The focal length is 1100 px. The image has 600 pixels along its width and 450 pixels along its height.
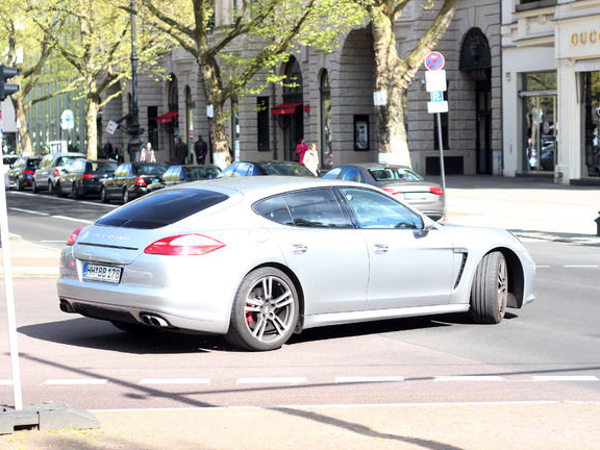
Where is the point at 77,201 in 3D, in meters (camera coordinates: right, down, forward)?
(-7.73, -0.81, 38.22)

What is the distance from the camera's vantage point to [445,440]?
19.1ft

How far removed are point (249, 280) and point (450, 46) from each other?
36790 millimetres

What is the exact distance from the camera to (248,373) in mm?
8163

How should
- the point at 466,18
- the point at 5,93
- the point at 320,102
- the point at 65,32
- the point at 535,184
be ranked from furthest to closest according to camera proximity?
the point at 65,32, the point at 320,102, the point at 466,18, the point at 535,184, the point at 5,93

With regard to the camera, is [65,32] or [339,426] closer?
[339,426]

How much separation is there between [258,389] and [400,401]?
1.03m

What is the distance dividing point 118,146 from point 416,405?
70671mm

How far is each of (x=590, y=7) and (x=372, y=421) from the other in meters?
30.1

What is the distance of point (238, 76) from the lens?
37.1 meters

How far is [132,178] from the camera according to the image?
33887 mm

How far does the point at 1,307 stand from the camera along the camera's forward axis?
1204 cm

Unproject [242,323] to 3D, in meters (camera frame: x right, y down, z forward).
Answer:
(-0.47, 0.79, 8.85)

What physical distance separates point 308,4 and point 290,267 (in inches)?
964

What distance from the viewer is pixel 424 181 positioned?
23588 millimetres

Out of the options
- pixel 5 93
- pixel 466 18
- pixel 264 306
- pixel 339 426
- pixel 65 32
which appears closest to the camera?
pixel 339 426

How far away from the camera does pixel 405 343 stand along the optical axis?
9652 millimetres

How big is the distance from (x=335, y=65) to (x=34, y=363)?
137 ft

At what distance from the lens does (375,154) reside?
166 ft

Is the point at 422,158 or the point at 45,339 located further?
the point at 422,158

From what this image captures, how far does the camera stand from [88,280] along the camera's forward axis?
29.8 ft

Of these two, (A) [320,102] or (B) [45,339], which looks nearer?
(B) [45,339]

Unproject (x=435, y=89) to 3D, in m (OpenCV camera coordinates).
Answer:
(2.94, -2.94, 23.81)
